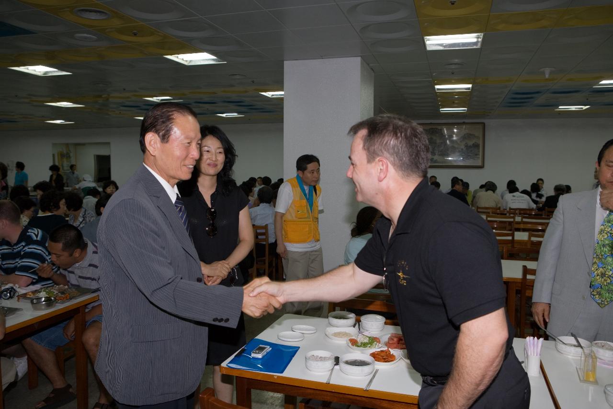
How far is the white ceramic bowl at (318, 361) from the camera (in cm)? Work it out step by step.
Edges: (305, 361), (334, 361)
True span ≈ 12.7 cm
Apparent span = 334 - 305 = 29 px
Focal length ≈ 450 px
Distance from the camera = focal length · true span / apparent span = 450 · 12.7 / 29 = 197.1 cm
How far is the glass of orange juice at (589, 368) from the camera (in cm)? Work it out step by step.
Edges: (588, 351), (588, 382)
True span ≈ 12.8 cm
Apparent span = 382 - 351 = 31 px
Distance from the camera = focal length · true span / apparent span = 450 · 12.8 / 31 = 185.8 cm
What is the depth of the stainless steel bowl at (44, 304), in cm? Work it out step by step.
Edges: (31, 304), (55, 302)
True span ≈ 15.6 cm
Apparent span = √((55 - 31)² + (304 - 302)²) = 24 px
Distance from the camera = focal length · true span / apparent span = 450 · 15.6 / 24 = 292.5 cm
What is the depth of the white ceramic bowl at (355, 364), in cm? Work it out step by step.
Edges: (339, 364), (374, 364)
True span ≈ 14.8 cm
Apparent span = 374 - 339 = 35 px
Distance from the camera = focal length · true span / apparent span = 450 · 14.8 / 35 = 190.3 cm
